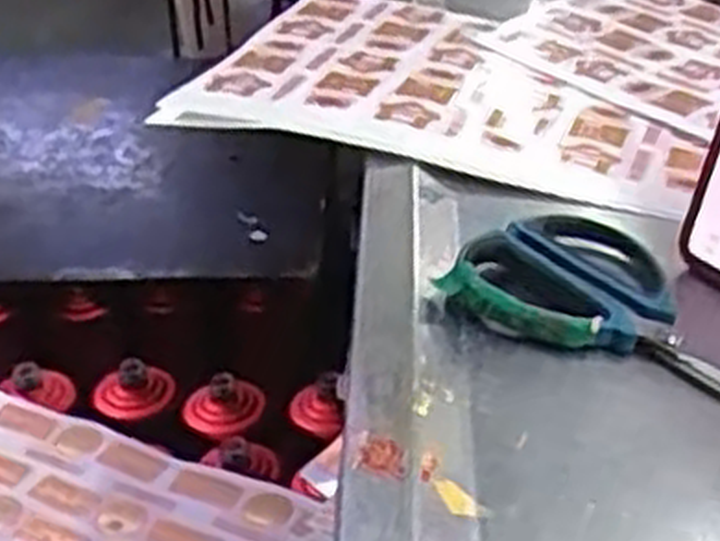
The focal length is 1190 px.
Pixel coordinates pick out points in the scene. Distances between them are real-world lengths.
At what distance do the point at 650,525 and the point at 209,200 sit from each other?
1.04 metres

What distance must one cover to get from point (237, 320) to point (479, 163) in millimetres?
669

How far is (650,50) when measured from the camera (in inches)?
29.81

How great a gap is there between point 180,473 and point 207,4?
1084 millimetres

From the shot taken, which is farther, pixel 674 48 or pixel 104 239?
pixel 104 239

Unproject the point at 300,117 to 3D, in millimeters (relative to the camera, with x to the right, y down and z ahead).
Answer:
(-30, -78, 617)

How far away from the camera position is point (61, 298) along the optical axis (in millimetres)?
1246

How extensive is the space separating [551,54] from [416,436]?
0.39m

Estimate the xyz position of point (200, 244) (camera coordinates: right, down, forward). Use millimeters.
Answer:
(-174, -28, 1322)

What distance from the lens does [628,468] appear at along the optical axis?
0.41 meters

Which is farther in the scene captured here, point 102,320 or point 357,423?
point 102,320

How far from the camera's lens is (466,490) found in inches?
15.45

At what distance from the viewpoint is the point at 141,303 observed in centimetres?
123.7

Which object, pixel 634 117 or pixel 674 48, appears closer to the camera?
pixel 634 117

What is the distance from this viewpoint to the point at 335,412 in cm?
107.9

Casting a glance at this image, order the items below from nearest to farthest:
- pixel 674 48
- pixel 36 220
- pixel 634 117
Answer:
pixel 634 117
pixel 674 48
pixel 36 220

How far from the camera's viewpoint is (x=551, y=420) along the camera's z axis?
42.6cm

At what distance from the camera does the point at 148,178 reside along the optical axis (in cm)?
141.0

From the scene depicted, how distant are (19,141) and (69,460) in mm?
619

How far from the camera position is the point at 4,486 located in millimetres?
984

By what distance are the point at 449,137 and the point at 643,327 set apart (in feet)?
0.59

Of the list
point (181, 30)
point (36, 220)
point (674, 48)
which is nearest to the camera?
point (674, 48)

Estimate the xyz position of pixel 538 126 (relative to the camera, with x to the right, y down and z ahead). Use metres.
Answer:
(0.098, -0.079, 0.655)
